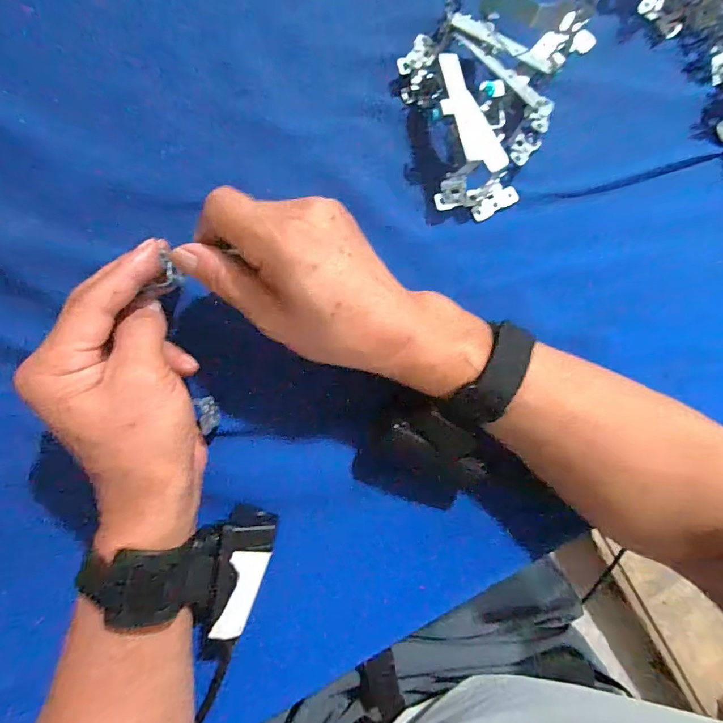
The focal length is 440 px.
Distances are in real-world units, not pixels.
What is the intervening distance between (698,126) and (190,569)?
1.487 ft

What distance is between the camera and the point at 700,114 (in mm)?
322

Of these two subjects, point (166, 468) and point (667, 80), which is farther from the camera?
point (667, 80)

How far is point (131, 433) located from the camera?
209 mm

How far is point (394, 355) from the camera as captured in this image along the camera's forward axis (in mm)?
238

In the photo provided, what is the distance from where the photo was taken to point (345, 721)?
0.347m

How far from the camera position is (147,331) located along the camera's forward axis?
0.231 m

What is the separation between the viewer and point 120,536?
21.7 cm

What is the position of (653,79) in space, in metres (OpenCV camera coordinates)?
(0.216, -0.209, 0.326)

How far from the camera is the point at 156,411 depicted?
0.706 ft

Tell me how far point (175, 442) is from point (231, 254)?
9.9 cm

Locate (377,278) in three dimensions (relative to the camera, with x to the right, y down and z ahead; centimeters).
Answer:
(0.9, -4.4, 23.4)

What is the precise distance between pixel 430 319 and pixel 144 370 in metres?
0.150

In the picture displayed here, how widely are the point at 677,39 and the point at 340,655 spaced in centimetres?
49.8

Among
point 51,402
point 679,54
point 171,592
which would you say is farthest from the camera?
point 679,54

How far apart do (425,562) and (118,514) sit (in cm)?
19.8

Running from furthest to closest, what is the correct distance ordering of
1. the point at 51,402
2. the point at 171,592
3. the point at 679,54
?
the point at 679,54
the point at 171,592
the point at 51,402

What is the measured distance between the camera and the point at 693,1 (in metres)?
0.310

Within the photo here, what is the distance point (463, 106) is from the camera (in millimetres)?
272

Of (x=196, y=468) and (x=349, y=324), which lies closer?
(x=349, y=324)

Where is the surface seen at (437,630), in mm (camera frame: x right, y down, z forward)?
(64, 228, 372)

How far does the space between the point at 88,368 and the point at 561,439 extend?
0.247 meters
